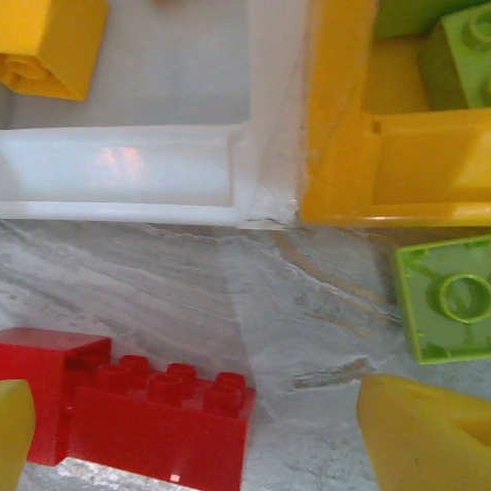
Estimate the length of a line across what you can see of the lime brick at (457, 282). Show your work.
Physical span ≈ 3.2 cm
Edge pixels: (453, 240), (465, 359)
Apparent span = √((465 − 453)² + (359 − 240)²) = 120 px
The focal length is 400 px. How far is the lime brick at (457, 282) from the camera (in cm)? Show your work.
Distance from the camera = focal length × physical span / apparent span = 400 × 3.2 / 120 = 10.7 cm
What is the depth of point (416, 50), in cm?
12.1
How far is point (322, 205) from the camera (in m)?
0.093
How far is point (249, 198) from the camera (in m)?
0.097
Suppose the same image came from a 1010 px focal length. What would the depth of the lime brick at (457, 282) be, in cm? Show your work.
Distance from the camera = focal length × physical span / apparent span = 1010 × 3.2 / 120 = 26.9 cm
